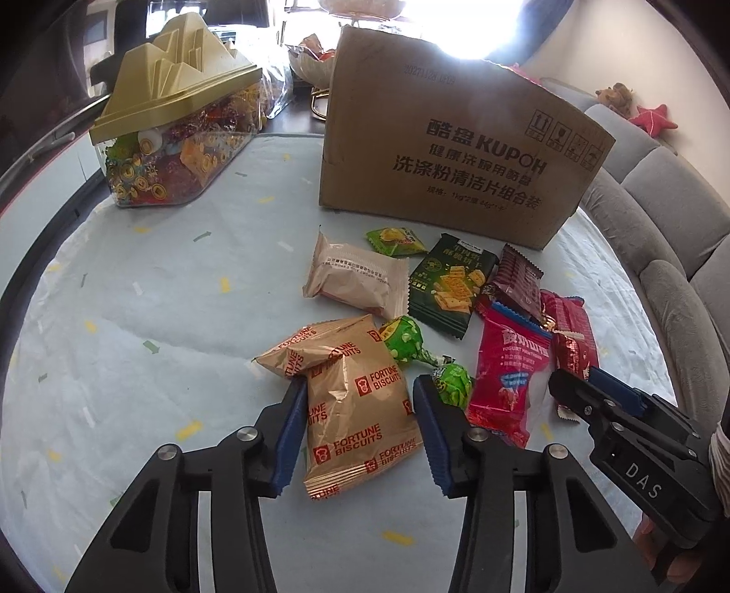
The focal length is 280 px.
How far away from the viewer does the spot at pixel (592, 233) sit? [centimetres] 32.1 cm.
So which is further, the spot at pixel (381, 115) or the tablecloth near (137, 356)? The spot at pixel (381, 115).
Tell me the distance from the camera to the spot at pixel (298, 503). [centimetres] 10.3 cm.
How far does the camera sit from the spot at pixel (353, 76)? [centimetres] 12.9 cm.
How far into the scene is the spot at pixel (377, 205), counting from the camera? [centimetres] 21.9 cm.
How far does the camera sit from the spot at pixel (528, 173)? [centimetres] 17.7 cm.
how far away is the spot at pixel (312, 72) from the camera in this shot
[centimetres] 30.8 cm.
